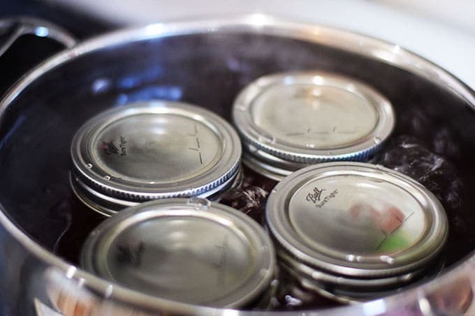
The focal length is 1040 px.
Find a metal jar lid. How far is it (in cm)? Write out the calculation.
Pixel: (183, 252)
Endpoints: (85, 243), (274, 262)
Size in pixels = √((274 - 85)² + (262 - 243)²) = 190 px
Real size ≈ 7.2 cm
Depth = focal length · real size / size in pixels = 1040 · 7.2 / 190 = 39.4 cm
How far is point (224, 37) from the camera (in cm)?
52.0
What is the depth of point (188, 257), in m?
0.392
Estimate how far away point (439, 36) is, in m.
0.520
